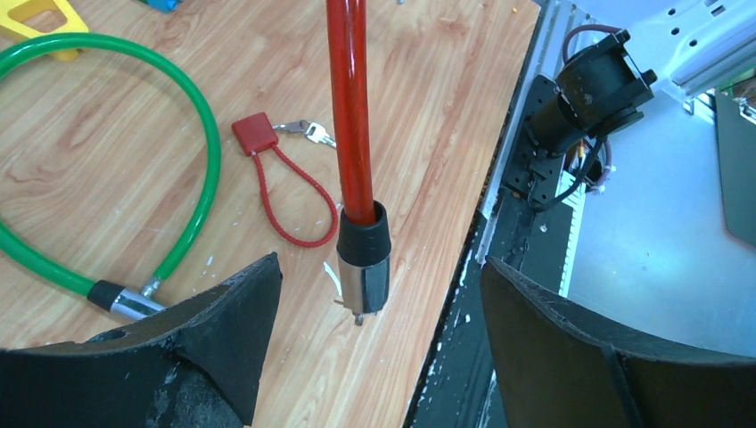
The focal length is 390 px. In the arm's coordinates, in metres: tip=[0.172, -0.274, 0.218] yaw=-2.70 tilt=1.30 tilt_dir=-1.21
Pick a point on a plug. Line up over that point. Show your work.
Plug: at (364, 254)
Where the gripper would land: (366, 276)
Offset right in the image ≈ -0.003 m
Offset up in the image ≈ 0.007 m
Image right, in the arm's axes = (cos(yaw), sin(yaw)) = (cos(-2.70), sin(-2.70)) = (-0.904, -0.427)
Image up, in the arm's axes = (-sin(yaw), cos(yaw)) = (0.427, -0.904)
Move = offset right × image right + offset up × image up = -0.003 × (-0.904, -0.427) + 0.007 × (0.427, -0.904) = (0.006, -0.005) m
Target = tip + move = (0.172, -0.274) + (0.006, -0.005) = (0.178, -0.279) m
Length of the move = √(0.006² + (-0.005)²) = 0.008 m
Lined up before moving (within 0.02 m)? 0.008 < 0.02, so yes
